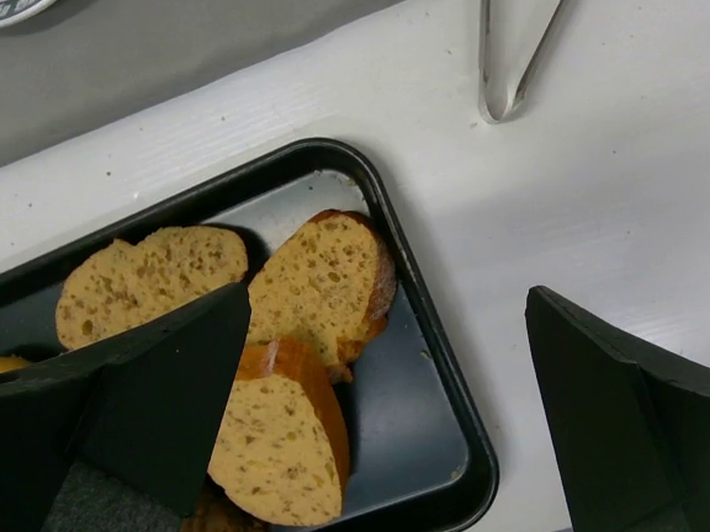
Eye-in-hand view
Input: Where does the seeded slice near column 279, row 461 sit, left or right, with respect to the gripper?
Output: Left, no doubt.
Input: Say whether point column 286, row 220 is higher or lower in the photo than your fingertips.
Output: In the photo, point column 286, row 220 appears higher than the fingertips.
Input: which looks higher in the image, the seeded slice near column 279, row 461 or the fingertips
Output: In the image, the fingertips appear higher than the seeded slice near column 279, row 461.
